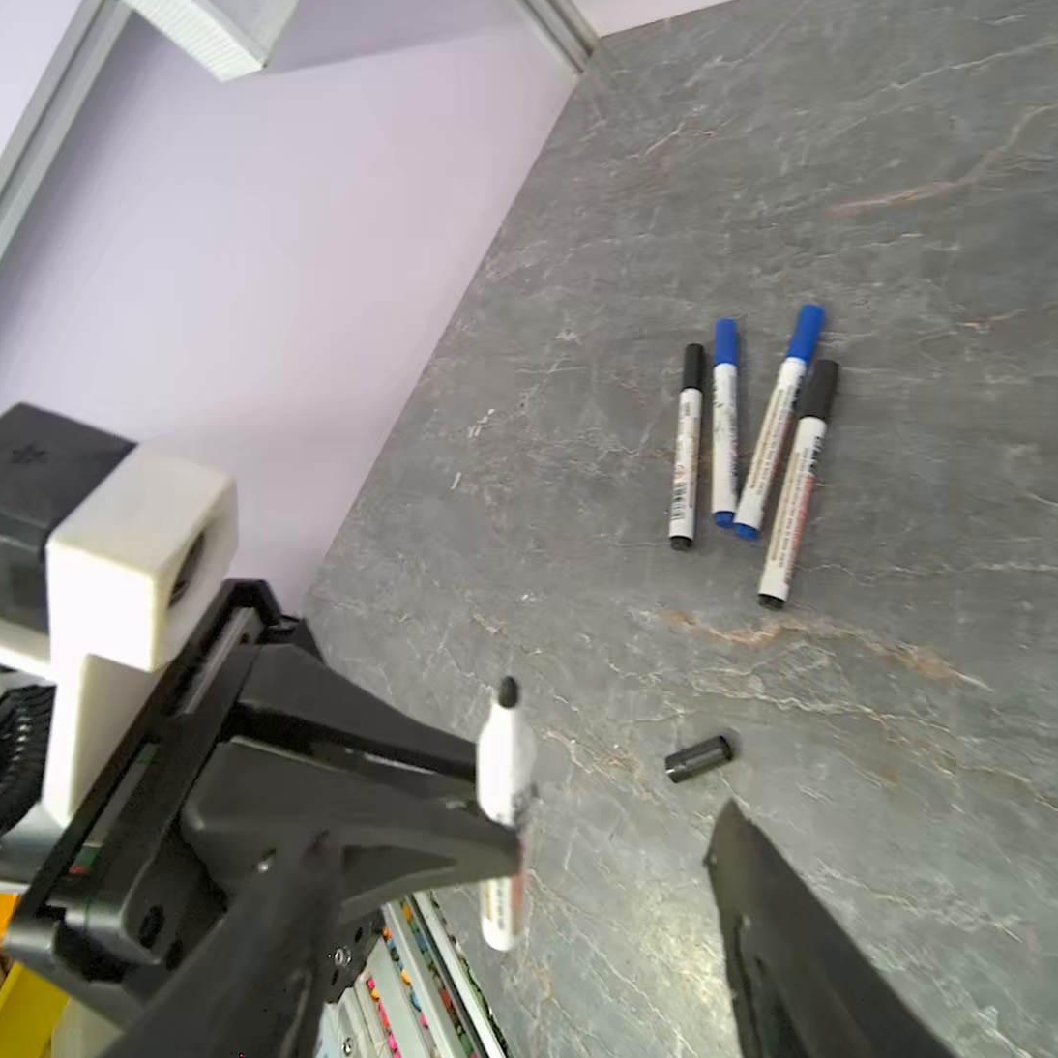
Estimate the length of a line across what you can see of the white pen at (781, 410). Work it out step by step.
Physical size ≈ 14.0 cm
Edge pixels: (741, 536), (815, 304)
Apparent size = √((815 - 741)² + (536 - 304)²) = 244 px
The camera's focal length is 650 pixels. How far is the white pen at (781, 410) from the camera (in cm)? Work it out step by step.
Depth = focal length · physical size / apparent size = 650 · 14.0 / 244 = 37.3 cm
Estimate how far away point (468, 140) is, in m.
0.718
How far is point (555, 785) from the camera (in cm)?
41.4
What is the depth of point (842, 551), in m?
0.339
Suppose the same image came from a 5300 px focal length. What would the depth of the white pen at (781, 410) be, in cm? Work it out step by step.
Depth = focal length · physical size / apparent size = 5300 · 14.0 / 244 = 304.1 cm
